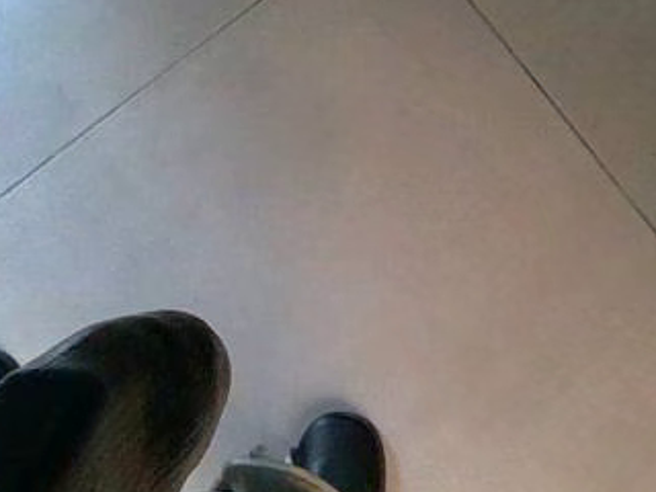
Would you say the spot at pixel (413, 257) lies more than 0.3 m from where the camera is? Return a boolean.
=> true
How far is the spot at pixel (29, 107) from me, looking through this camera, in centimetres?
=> ~68.0 cm
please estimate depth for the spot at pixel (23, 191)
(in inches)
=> ~26.6 in
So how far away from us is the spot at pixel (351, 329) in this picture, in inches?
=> ~24.7 in
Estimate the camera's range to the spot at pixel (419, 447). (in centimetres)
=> ~61.5 cm
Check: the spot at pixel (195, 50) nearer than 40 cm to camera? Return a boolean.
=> false
